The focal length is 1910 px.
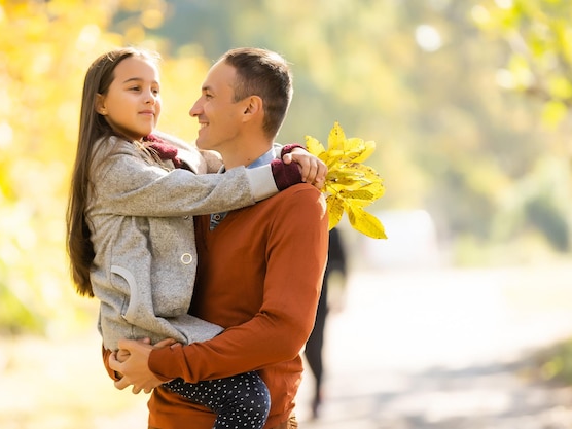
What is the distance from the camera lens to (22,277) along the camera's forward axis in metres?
25.1

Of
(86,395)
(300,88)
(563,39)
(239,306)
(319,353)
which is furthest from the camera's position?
(300,88)

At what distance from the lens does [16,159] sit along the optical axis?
1873cm

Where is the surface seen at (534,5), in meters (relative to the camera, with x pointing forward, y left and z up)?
(17.88, -2.33, 1.95)

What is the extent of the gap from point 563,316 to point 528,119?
45568 mm

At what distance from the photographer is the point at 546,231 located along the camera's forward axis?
217 ft

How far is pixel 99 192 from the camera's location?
18.9ft

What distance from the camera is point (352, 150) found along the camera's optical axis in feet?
19.5

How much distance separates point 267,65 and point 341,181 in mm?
428

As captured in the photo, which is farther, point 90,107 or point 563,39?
point 563,39

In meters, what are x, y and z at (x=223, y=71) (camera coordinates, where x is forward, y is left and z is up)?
(5.90, 0.19, 0.44)

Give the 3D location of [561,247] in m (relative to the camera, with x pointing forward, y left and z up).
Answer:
(66.14, -9.53, -1.14)

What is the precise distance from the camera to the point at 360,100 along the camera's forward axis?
68.1 metres

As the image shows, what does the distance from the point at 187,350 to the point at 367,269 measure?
68.3 metres

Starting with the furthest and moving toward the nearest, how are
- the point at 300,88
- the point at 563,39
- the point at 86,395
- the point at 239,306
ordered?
the point at 300,88 → the point at 86,395 → the point at 563,39 → the point at 239,306

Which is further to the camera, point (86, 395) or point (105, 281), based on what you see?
point (86, 395)

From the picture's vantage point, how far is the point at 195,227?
5927 millimetres

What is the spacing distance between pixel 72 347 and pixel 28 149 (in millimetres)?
4110

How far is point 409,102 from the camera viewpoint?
7869 centimetres

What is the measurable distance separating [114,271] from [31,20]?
409 inches

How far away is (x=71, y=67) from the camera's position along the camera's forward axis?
1937cm

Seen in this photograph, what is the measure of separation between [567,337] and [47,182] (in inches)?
325

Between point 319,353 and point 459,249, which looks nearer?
point 319,353
